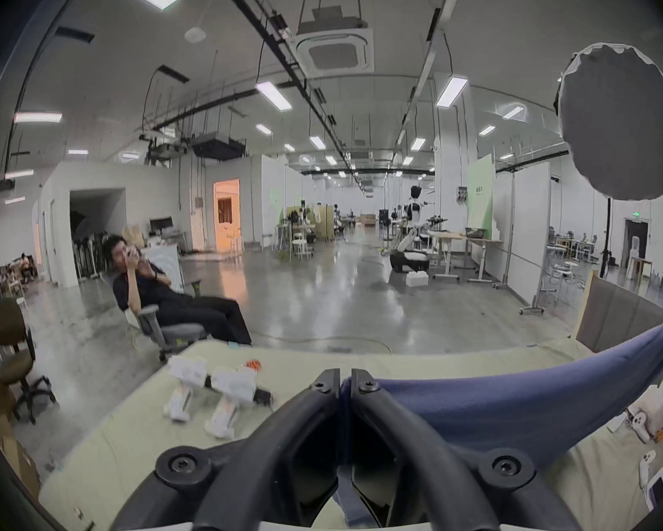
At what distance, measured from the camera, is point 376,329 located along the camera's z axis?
2.09 m

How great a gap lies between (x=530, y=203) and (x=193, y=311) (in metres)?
3.62

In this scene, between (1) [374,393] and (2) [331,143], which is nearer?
(1) [374,393]

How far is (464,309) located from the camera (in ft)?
7.65

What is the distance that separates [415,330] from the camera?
6.546ft

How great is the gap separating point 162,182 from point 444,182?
316.53 inches

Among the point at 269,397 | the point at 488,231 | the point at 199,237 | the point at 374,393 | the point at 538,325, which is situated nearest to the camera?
the point at 374,393

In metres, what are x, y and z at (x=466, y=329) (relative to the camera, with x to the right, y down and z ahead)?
(1.308, 0.619, 1.905)

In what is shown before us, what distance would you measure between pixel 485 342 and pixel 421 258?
2206 mm

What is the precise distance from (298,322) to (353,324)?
57.4 centimetres

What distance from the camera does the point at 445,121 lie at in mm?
4668

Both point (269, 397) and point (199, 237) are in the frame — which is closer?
point (269, 397)

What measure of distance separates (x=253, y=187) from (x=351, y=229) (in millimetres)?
3234

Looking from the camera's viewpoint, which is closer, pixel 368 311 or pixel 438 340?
pixel 438 340

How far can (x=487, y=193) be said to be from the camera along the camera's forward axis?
298.2 cm

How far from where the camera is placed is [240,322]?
4.820 feet

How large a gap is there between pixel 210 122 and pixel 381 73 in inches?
194.79

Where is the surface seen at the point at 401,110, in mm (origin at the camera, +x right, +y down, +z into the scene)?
(2001, -4609, 5568)

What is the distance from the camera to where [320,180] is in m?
7.04

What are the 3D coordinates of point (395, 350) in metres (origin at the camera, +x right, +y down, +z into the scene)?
(0.505, 0.686, 1.703)

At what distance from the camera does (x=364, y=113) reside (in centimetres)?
597.4

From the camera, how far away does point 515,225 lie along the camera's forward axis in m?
2.51

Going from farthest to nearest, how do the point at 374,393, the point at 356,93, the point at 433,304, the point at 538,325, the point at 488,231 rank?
the point at 356,93
the point at 488,231
the point at 433,304
the point at 538,325
the point at 374,393
